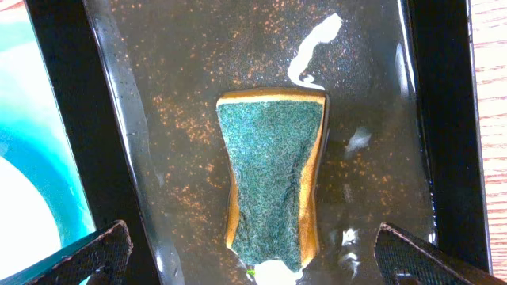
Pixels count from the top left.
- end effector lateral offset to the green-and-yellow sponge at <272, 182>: 1 cm to the right
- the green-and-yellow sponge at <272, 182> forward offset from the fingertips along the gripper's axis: 4 cm
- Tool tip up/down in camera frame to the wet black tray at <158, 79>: up
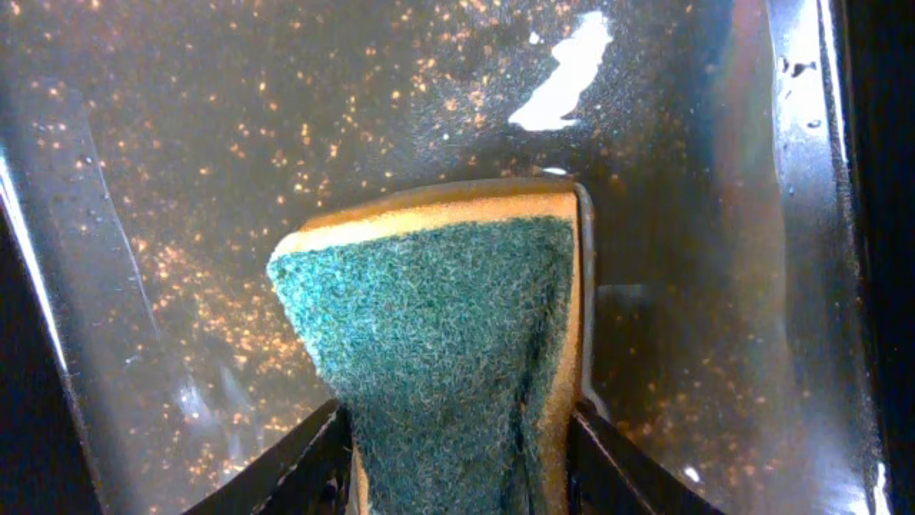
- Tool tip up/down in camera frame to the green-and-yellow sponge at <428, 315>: up
